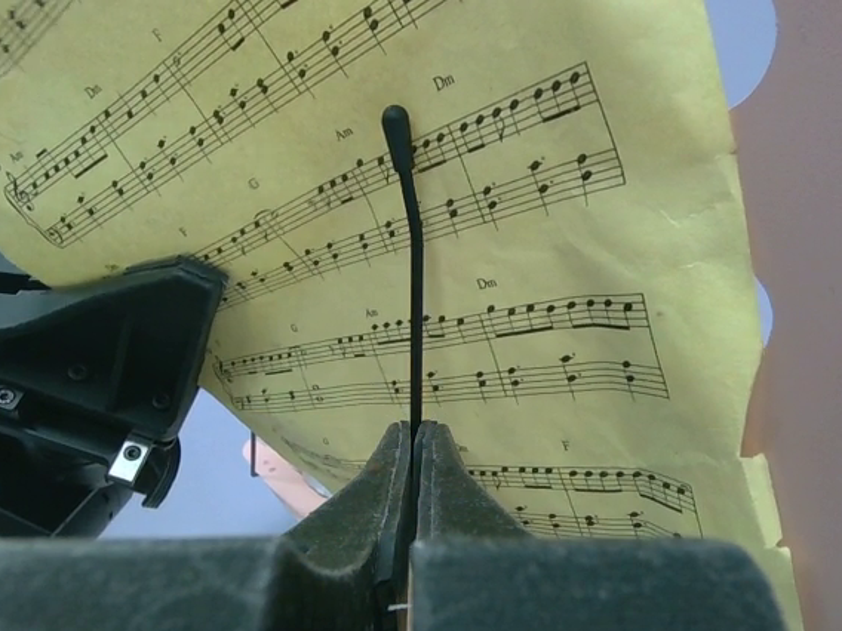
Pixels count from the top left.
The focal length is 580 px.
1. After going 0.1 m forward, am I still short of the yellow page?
nope
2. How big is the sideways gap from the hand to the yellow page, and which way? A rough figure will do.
0.07 m left
